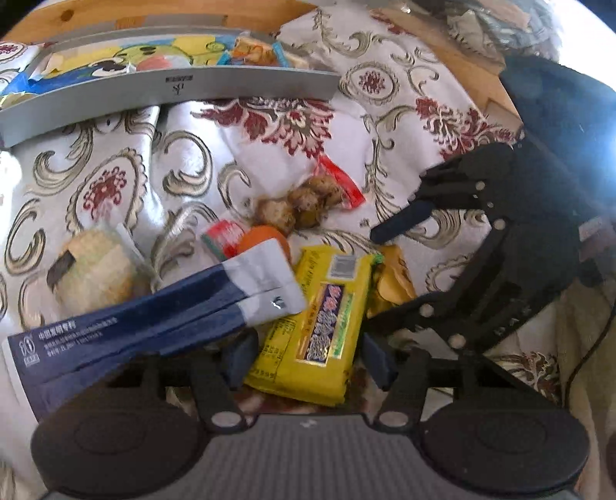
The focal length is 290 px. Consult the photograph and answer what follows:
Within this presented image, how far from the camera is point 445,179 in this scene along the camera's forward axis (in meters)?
0.189

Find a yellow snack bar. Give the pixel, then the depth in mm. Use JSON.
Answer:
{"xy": [319, 307], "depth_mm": 156}

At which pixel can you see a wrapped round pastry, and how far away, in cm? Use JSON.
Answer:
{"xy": [96, 269], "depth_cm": 11.5}

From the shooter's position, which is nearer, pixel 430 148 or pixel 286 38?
pixel 430 148

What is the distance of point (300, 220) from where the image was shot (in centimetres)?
21.6

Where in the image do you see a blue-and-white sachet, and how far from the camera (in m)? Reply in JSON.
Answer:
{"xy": [153, 319], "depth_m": 0.116}

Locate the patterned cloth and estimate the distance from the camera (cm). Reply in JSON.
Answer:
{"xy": [115, 162], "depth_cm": 15.2}

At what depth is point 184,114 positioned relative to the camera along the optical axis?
0.194 m

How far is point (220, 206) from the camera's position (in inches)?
7.26

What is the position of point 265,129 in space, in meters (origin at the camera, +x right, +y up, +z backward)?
(-0.039, 0.120, -0.226)

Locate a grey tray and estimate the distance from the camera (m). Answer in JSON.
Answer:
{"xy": [173, 82], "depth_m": 0.177}

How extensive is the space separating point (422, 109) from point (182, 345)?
1.127 feet

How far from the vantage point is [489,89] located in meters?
0.394

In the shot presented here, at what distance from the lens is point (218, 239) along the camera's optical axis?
0.577ft

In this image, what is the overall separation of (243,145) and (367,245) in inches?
5.09

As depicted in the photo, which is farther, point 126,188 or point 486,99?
point 486,99

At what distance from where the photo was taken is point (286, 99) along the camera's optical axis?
0.825ft

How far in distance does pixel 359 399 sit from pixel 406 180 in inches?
9.09

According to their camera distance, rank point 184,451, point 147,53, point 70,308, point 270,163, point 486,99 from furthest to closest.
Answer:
point 486,99 → point 147,53 → point 270,163 → point 70,308 → point 184,451

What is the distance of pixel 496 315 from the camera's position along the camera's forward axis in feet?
0.345

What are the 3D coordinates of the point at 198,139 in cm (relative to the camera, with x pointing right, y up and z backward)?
(-8.3, 9.4, -18.4)

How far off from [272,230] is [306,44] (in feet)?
1.078
